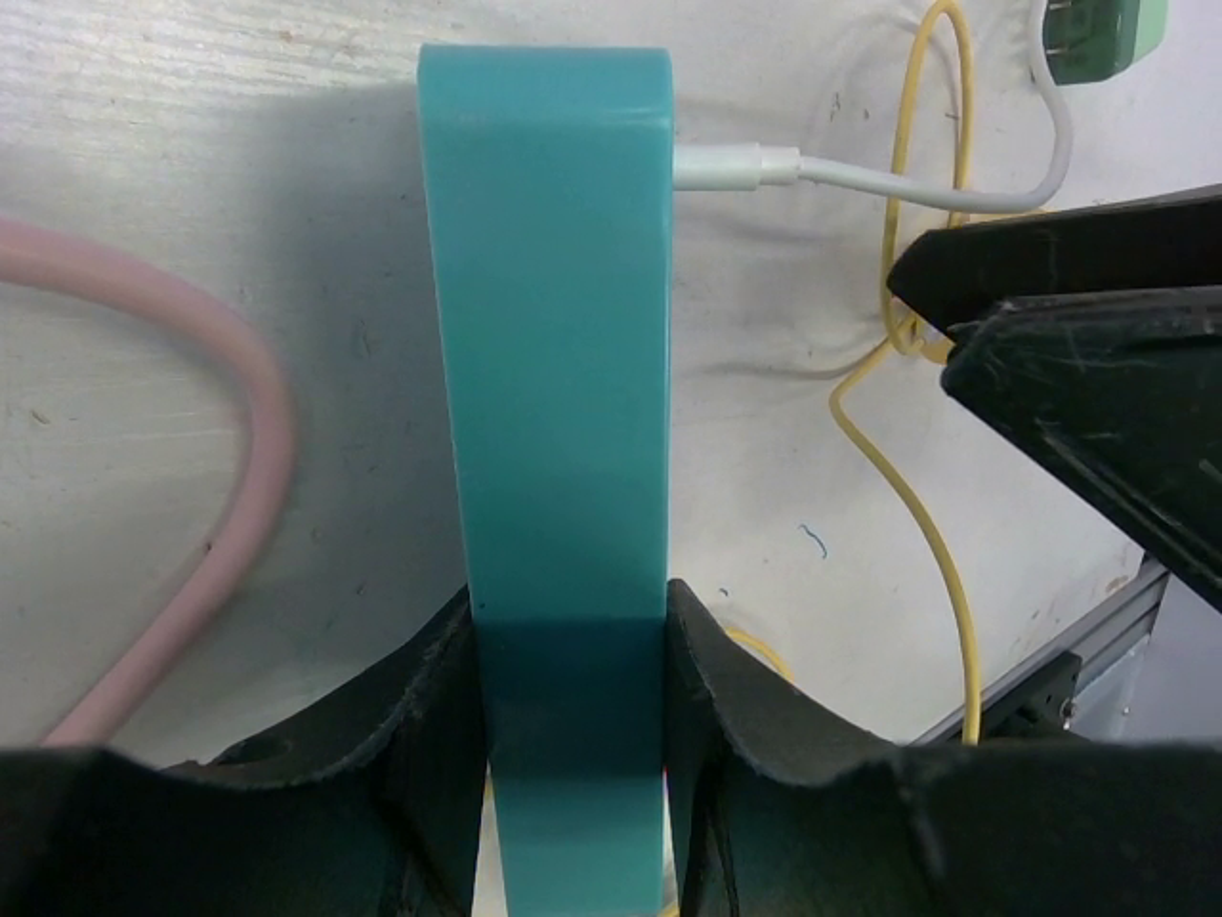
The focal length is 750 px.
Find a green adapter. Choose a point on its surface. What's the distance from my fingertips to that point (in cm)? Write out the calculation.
Where the fingertips would meet: pixel (582, 587), depth ≈ 14.8 cm
Green adapter: pixel (1098, 39), depth ≈ 24.5 cm
Forward = object depth - fingertip depth = 24.5 - 14.8 = 9.7 cm
Right of the fingertips ≈ 16.6 cm
Down from the fingertips ≈ -16.6 cm
Distance = sqrt(forward^2 + right^2 + down^2) = sqrt(9.7^2 + 16.6^2 + (-16.6)^2) = 25.4 cm
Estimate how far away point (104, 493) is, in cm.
11.6
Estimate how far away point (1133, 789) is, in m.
0.033
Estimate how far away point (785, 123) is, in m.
0.190
